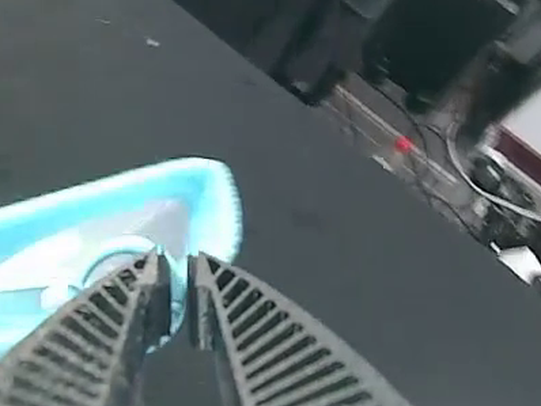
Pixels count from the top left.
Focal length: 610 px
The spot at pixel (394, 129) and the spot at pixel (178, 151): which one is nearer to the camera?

The spot at pixel (178, 151)

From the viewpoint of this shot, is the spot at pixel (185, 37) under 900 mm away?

Yes

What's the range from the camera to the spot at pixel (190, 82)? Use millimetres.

441 mm

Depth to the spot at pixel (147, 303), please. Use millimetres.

116 mm

